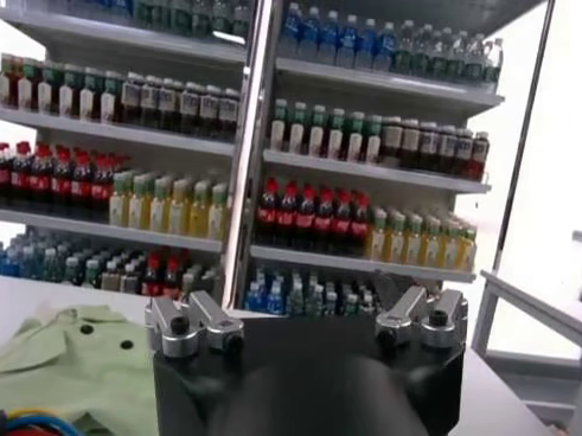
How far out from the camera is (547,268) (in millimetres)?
1930

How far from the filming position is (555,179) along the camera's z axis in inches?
73.17

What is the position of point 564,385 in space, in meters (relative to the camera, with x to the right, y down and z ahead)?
(1.477, 0.904, 2.001)

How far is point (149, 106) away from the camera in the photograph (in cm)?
140.7

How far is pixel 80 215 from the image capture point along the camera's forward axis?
1.42m

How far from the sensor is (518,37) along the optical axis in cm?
168.7

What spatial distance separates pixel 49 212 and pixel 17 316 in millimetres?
1017

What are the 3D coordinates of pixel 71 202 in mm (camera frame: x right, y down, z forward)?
(-787, -57, 1428)

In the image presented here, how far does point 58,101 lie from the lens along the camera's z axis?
4.621 ft

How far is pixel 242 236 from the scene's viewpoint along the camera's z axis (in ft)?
4.40

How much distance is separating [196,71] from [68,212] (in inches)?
28.84

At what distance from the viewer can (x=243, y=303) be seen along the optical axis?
1441 millimetres

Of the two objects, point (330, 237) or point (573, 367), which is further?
point (573, 367)

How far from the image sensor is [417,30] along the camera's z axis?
1429 mm

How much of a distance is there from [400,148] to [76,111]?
1.18m

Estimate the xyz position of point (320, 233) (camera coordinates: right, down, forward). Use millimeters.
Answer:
(111, 60, 1441)

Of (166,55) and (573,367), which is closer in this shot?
(166,55)

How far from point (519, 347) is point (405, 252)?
1118 mm

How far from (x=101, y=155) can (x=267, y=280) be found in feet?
2.67

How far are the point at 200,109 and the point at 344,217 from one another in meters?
0.65
